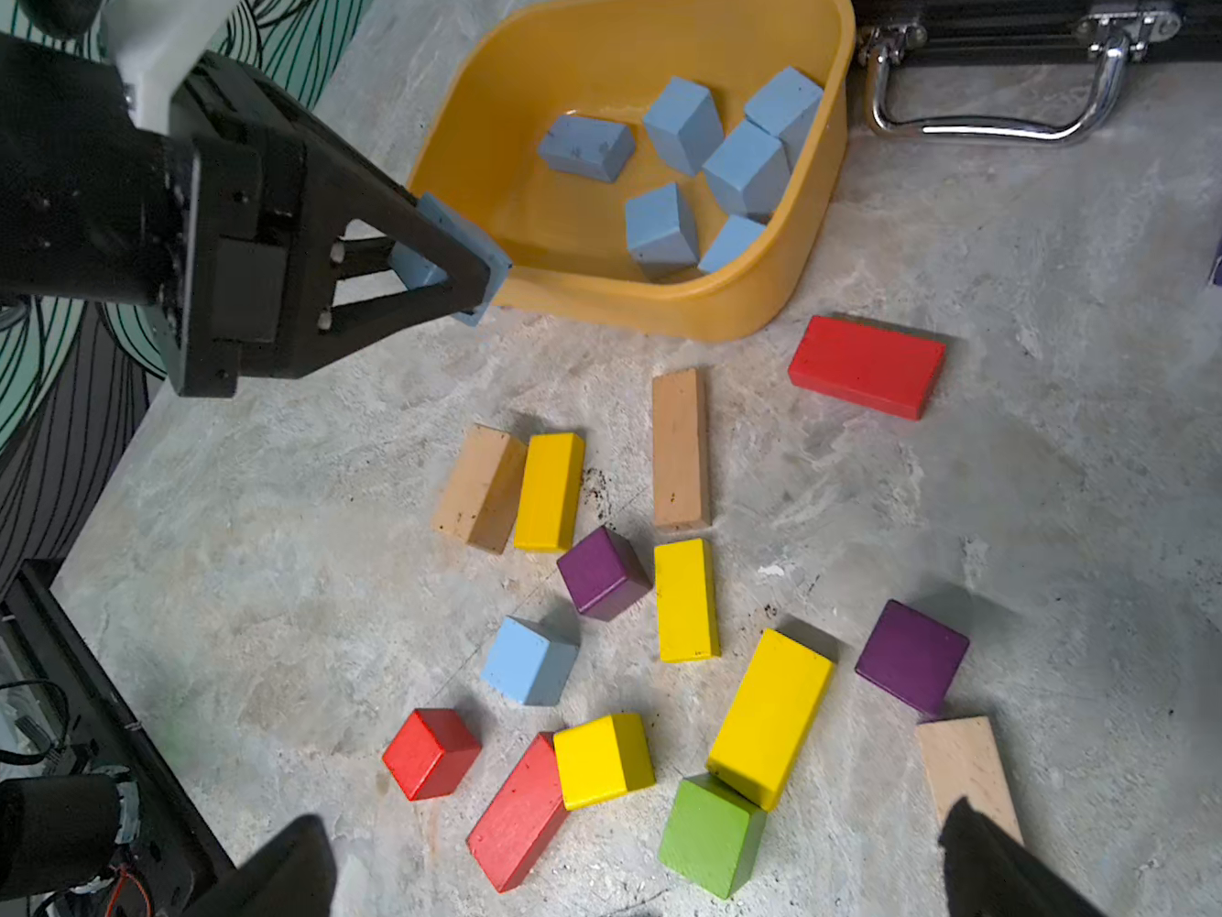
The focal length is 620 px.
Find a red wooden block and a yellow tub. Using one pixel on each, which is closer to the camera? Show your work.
Red wooden block: at (860, 364), depth ≈ 27.5 cm
Yellow tub: at (585, 55), depth ≈ 38.1 cm
Depths: 27.5 < 38.1
Answer: red wooden block
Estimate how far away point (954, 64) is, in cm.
30.6
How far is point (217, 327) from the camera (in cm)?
16.4
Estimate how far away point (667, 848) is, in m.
0.236
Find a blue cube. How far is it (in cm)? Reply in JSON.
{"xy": [683, 124], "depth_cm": 33.4}
